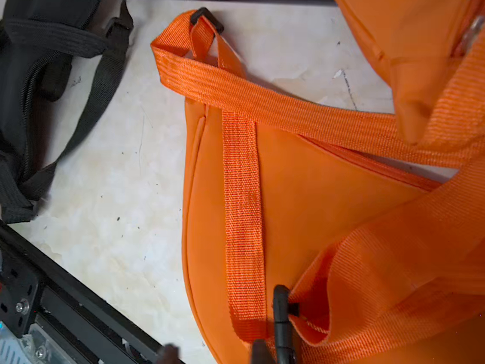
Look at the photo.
**Question:** Tell me the name of whichever is farther from the gripper's fingertips, the black buckle near [203, 12] or the dark orange bag near [458, 295].
**Answer:** the black buckle

**Question:** In the picture, would the black buckle near [203, 12] be moved right or left to get to the black bag near [40, 35]?
**Answer:** left

**Question:** Is the black bag near [40, 35] positioned on the right or on the left of the zip near [478, 4], as seen in the image?
**Answer:** left

**Question:** The dark orange bag near [458, 295] remains still. In the picture, must the black bag near [40, 35] travel down or up to get to it?
**Answer:** down

**Question:** Seen from the camera, does the zip near [478, 4] have to move closer or farther to get over to the black bag near [40, 35]?
**Answer:** farther

**Question:** The zip near [478, 4] remains still. In the picture, must the dark orange bag near [458, 295] travel down or up to get to it?
**Answer:** up

